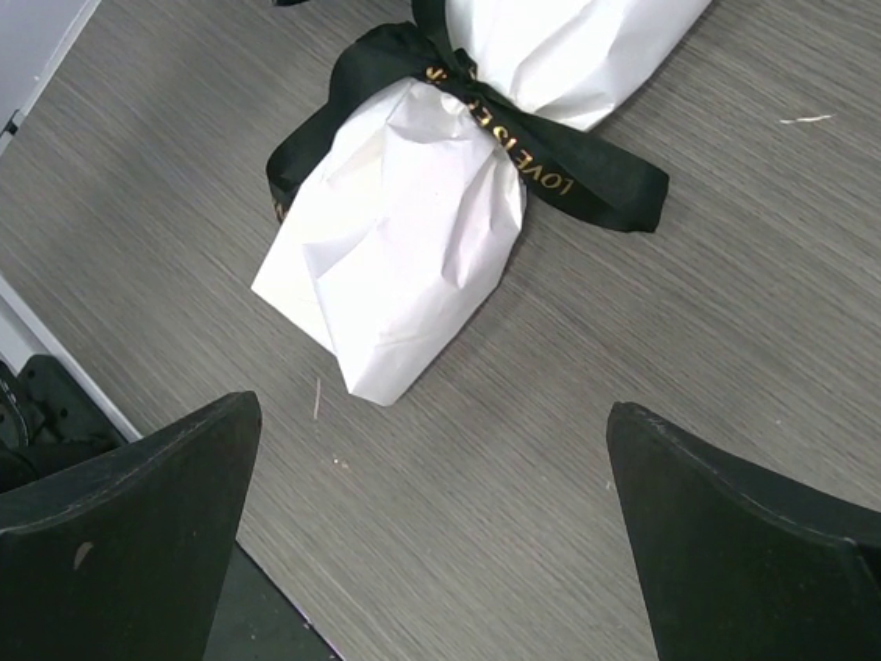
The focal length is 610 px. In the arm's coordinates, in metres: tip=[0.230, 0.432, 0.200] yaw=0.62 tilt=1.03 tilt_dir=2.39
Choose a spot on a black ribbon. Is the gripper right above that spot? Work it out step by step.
Black ribbon: at (580, 172)
Spot straight below the gripper: (541, 419)
Offset right in the picture ≈ 0.026 m
Offset up in the picture ≈ 0.112 m
Picture right, in the arm's axes = (cos(yaw), sin(yaw)) = (cos(0.62), sin(0.62)) = (0.814, 0.581)
Picture up, in the arm's axes = (-sin(yaw), cos(yaw)) = (-0.581, 0.814)
Move = offset right × picture right + offset up × picture up = 0.026 × (0.814, 0.581) + 0.112 × (-0.581, 0.814) = (-0.044, 0.106) m
New position = tip + move = (0.230, 0.432) + (-0.044, 0.106) = (0.186, 0.538) m
Distance to move = √((-0.044)² + 0.106²) = 0.115 m
Lined up (within 0.02 m)? 0.115 ≥ 0.02, so no
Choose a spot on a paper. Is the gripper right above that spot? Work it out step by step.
Paper: at (399, 233)
Spot straight below the gripper: (541, 419)
Offset right in the picture ≈ -0.052 m
Offset up in the picture ≈ 0.081 m
Picture right, in the arm's axes = (cos(yaw), sin(yaw)) = (cos(0.62), sin(0.62)) = (0.814, 0.581)
Picture up, in the arm's axes = (-sin(yaw), cos(yaw)) = (-0.581, 0.814)
Move = offset right × picture right + offset up × picture up = -0.052 × (0.814, 0.581) + 0.081 × (-0.581, 0.814) = (-0.089, 0.036) m
New position = tip + move = (0.230, 0.432) + (-0.089, 0.036) = (0.141, 0.468) m
Distance to move = √((-0.089)² + 0.036²) = 0.096 m
Lined up (within 0.02 m)? 0.096 ≥ 0.02, so no
